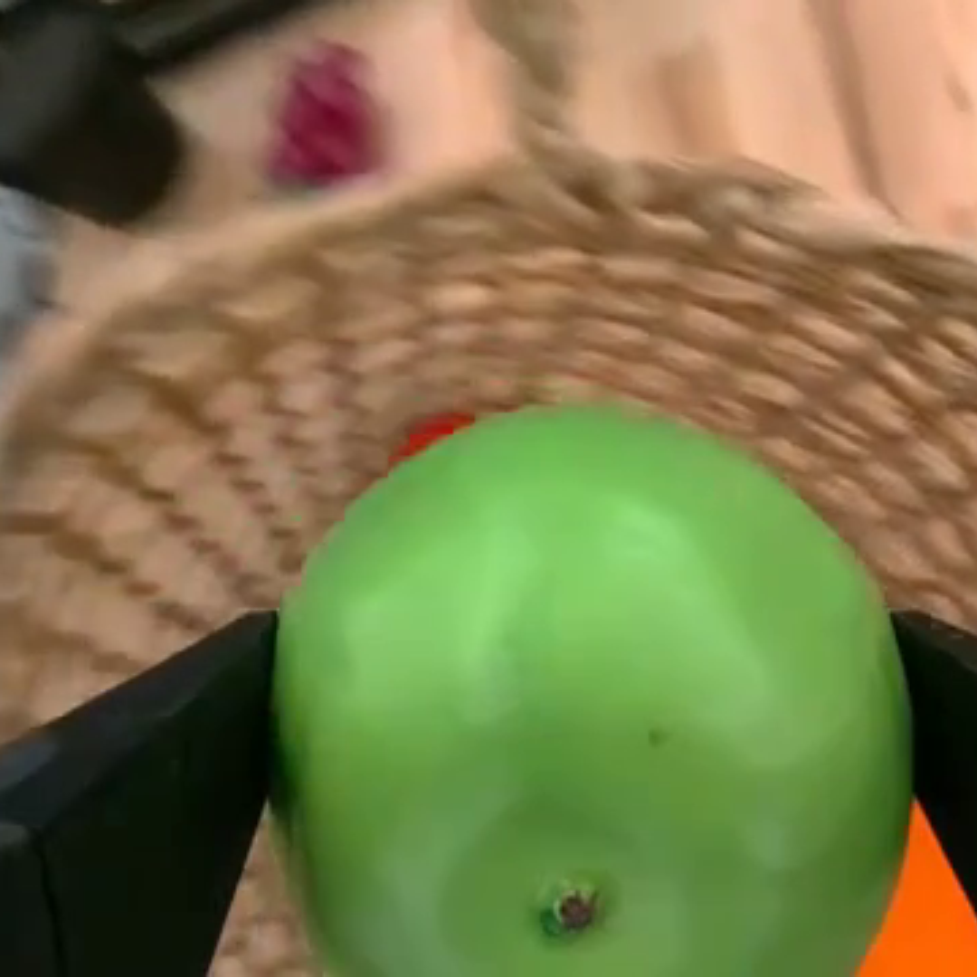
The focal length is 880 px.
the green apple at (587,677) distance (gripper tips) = 0.032 metres
